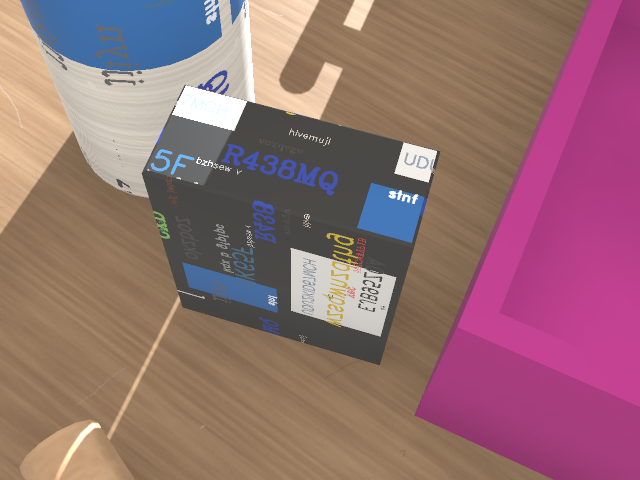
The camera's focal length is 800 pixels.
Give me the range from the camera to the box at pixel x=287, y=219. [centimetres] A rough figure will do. 19 centimetres
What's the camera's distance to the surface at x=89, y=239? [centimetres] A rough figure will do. 28 centimetres
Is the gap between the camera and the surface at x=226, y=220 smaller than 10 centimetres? no
